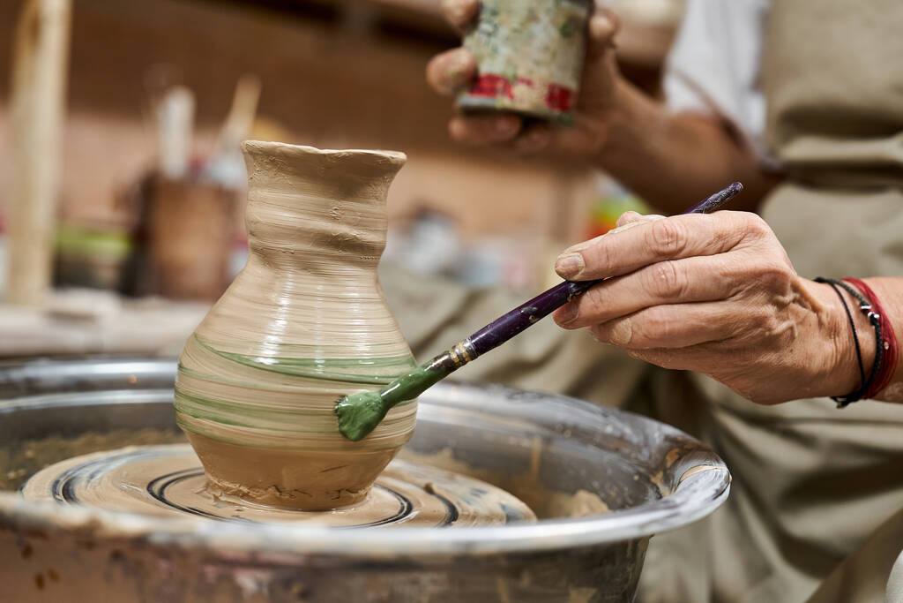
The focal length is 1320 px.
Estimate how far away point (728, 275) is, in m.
0.609
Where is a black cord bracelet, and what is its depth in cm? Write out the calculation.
Pixel: (855, 337)
Endpoints: (852, 287), (861, 399)
Size in pixels = sqrt((861 - 852)^2 + (399 - 287)^2) = 112 px
Real size: about 5.8 cm
Distance from the camera = focal length * real size / size in pixels = 1320 * 5.8 / 112 = 68.4 cm
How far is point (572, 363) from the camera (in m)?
0.887
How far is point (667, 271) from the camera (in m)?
0.606
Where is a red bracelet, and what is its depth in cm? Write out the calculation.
Pixel: (884, 342)
Endpoints: (864, 281), (887, 385)
Size in pixels = sqrt((887 - 864)^2 + (385 - 281)^2) = 107 px
Real size: about 5.5 cm
Distance from the camera = focal length * real size / size in pixels = 1320 * 5.5 / 107 = 67.9 cm
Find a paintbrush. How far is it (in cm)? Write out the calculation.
Pixel: (473, 349)
Endpoints: (339, 428), (740, 186)
Size in pixels = sqrt((740 - 339)^2 + (428 - 186)^2) = 468 px
Real size: about 22.2 cm
Distance from the camera = focal length * real size / size in pixels = 1320 * 22.2 / 468 = 62.6 cm
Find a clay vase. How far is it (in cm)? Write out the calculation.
Pixel: (300, 336)
Endpoints: (272, 504), (327, 152)
Size in pixels = sqrt((327 - 272)^2 + (504 - 152)^2) = 356 px
Real size: about 17.1 cm
Distance from the camera = focal length * real size / size in pixels = 1320 * 17.1 / 356 = 63.4 cm
